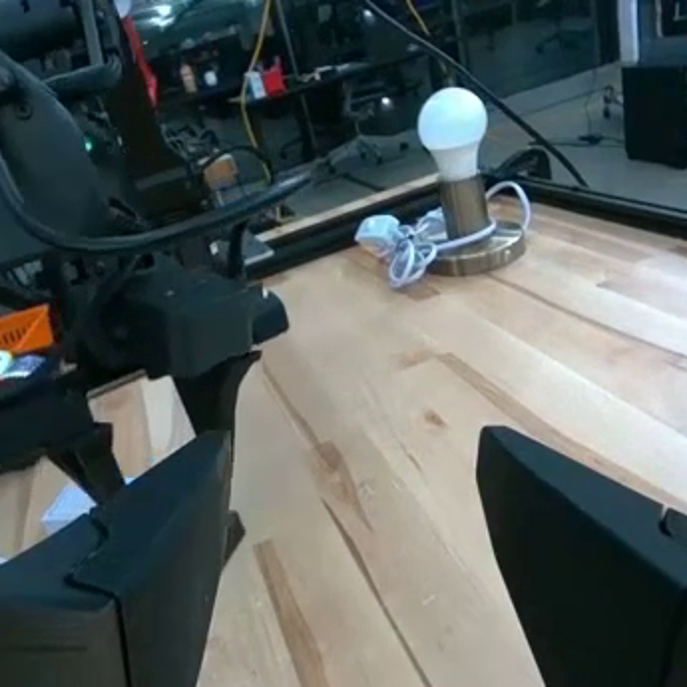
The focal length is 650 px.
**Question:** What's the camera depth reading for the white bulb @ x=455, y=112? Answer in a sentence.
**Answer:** The white bulb @ x=455, y=112 lies at roughly 575 mm from the camera.

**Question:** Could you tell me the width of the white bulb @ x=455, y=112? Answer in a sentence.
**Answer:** From the image, the width of the white bulb @ x=455, y=112 is estimated at 58 mm.

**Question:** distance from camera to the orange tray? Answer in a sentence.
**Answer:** The camera sees the orange tray at a depth of 631 mm.

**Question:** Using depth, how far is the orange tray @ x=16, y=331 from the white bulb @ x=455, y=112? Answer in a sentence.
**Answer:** The distance separating the orange tray @ x=16, y=331 and the white bulb @ x=455, y=112 is roughly 459 mm.

